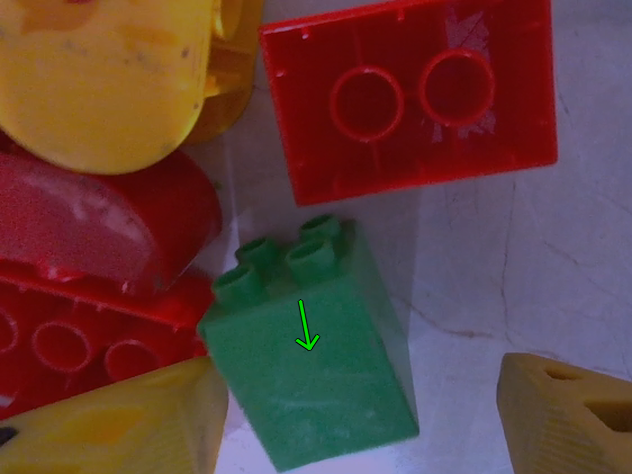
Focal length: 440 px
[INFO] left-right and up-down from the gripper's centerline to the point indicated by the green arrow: left 0.010 meters / up 0.014 meters
